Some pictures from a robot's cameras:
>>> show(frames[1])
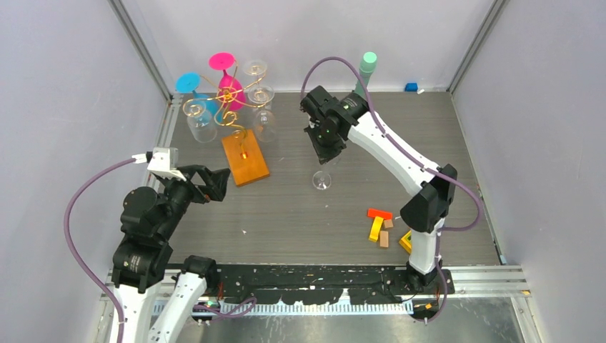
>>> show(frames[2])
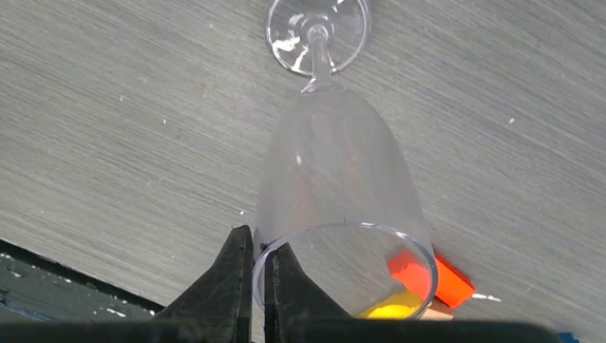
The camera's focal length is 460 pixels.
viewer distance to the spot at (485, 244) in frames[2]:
15 in
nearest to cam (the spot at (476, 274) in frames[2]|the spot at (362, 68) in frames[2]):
The spot at (362, 68) in frames[2]
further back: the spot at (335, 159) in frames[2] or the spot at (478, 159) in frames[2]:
The spot at (478, 159) in frames[2]
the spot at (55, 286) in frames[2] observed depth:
16 in
